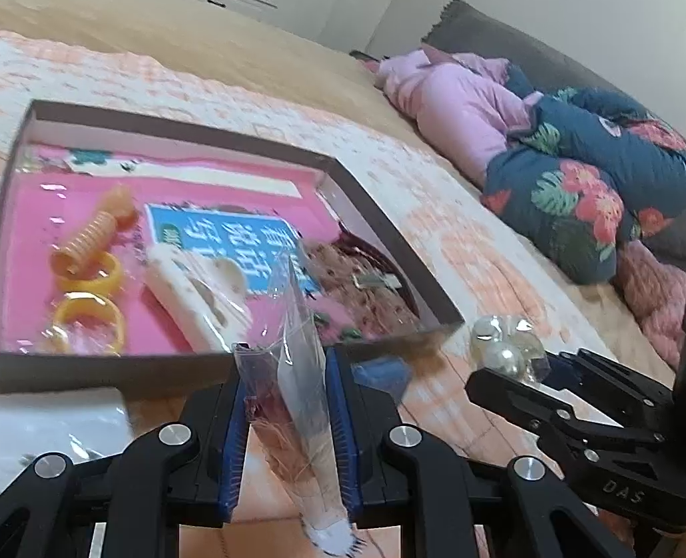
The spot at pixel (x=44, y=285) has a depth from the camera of 17.2 centimeters.
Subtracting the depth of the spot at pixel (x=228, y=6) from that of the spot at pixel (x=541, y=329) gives -162.7 centimeters.
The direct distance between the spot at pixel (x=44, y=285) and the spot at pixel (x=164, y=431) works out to 15.5 centimeters.
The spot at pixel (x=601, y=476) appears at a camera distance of 12.2 centimeters.
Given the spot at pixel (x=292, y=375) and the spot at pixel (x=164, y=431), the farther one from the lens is the spot at pixel (x=292, y=375).
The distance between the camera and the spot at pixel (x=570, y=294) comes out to 66.5 centimeters.
